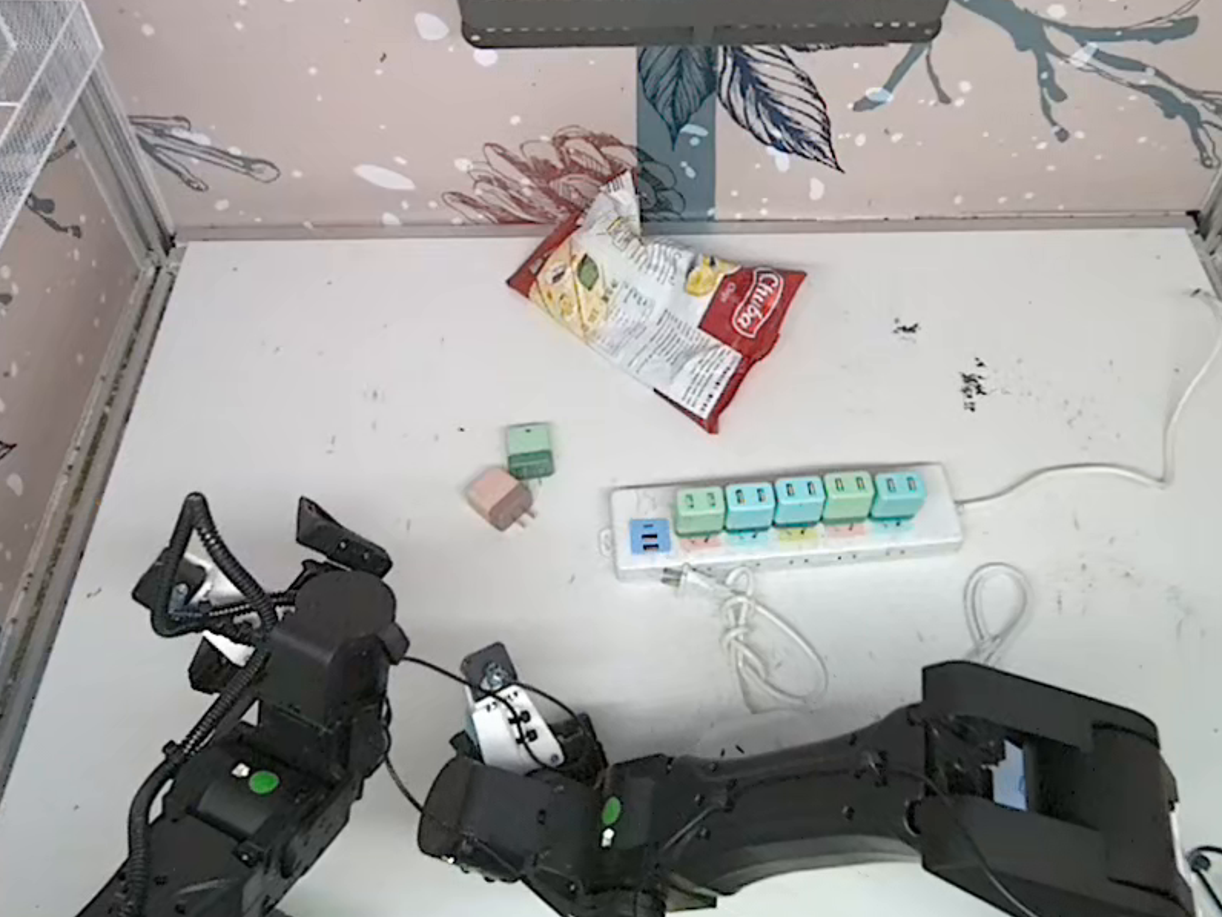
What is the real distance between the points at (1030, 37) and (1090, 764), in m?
0.785
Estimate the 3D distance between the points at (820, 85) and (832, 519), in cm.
45.9
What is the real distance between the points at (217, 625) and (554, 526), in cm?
36.1
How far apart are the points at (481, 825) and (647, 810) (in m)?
0.094
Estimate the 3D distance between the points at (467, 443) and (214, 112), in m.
0.446
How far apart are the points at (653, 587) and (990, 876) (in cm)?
51.1
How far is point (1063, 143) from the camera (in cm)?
120.2
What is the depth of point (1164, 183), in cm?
121.9
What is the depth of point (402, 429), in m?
1.069
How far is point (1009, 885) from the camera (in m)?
0.463
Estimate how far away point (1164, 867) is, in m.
0.489
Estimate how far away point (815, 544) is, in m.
0.954
